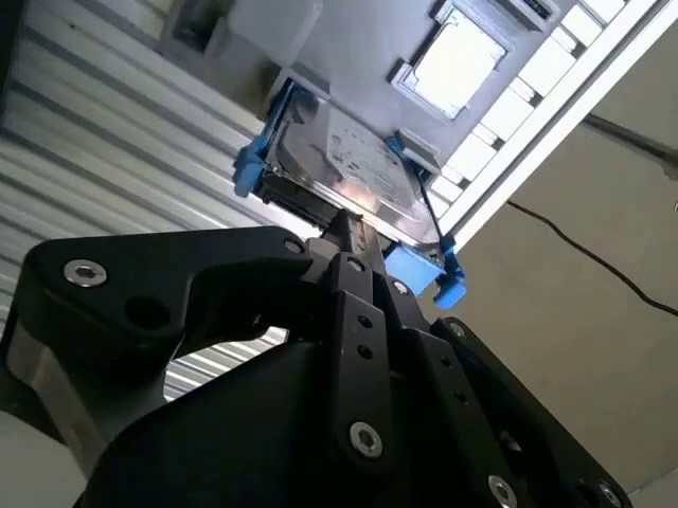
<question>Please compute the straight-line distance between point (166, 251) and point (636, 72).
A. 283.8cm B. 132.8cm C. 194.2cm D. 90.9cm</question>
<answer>B</answer>
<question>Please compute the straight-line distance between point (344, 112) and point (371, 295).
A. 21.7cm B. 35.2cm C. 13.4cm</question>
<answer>A</answer>
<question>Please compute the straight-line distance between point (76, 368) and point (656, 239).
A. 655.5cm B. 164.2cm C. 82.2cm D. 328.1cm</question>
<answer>B</answer>
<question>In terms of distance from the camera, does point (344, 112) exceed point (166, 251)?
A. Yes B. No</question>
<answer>A</answer>
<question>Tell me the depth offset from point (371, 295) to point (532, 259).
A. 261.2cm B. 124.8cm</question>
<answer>B</answer>
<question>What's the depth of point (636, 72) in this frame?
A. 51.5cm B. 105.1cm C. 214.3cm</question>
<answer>B</answer>
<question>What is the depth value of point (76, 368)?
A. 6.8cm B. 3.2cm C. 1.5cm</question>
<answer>A</answer>
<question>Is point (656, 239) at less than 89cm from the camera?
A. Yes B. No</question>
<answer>B</answer>
